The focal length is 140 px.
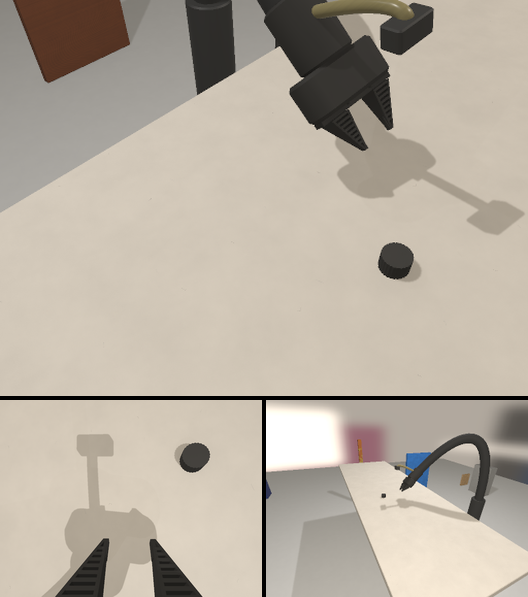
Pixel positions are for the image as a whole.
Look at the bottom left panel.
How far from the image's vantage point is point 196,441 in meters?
0.204

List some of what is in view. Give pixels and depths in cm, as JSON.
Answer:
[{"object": "cap", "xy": [194, 457], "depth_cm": 18.2}]

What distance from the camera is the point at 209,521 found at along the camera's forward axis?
0.189 meters

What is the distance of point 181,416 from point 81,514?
206 mm

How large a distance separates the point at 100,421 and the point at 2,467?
188mm

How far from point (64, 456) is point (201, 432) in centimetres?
21.2

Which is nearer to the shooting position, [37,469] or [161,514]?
[161,514]

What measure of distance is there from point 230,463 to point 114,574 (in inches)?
8.60

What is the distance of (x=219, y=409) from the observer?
205 mm

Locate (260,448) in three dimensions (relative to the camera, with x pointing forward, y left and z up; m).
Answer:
(0.190, -0.170, 0.066)

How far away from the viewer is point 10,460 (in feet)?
0.821

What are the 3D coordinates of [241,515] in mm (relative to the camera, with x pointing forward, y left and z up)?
(184, -141, -23)

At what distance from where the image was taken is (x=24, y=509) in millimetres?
234

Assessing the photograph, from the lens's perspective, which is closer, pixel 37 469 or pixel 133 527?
pixel 133 527

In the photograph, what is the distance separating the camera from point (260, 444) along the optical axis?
19.1 centimetres

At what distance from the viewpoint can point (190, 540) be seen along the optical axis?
7.48 inches

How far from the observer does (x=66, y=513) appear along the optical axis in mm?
222
